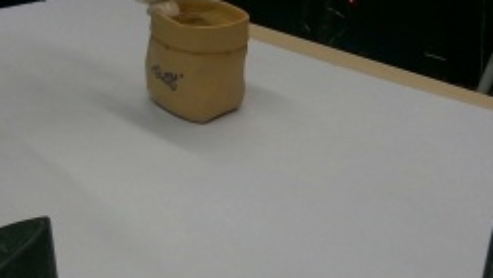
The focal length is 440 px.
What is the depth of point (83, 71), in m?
0.43
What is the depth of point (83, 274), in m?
0.23
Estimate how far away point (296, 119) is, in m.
0.36
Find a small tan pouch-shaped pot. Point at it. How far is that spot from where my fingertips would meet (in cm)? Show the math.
Where the fingertips would meet: at (265, 230), depth ≈ 11.2 cm
Small tan pouch-shaped pot: at (200, 39), depth ≈ 31.1 cm
Ahead = object depth - fingertip depth = 31.1 - 11.2 = 19.9 cm
Right of the fingertips ≈ -3.0 cm
Down from the fingertips ≈ -12.4 cm
Straight-line distance = √(ahead² + right² + down²) = √(19.9² + (-3.0)² + (-12.4)²) = 23.6 cm
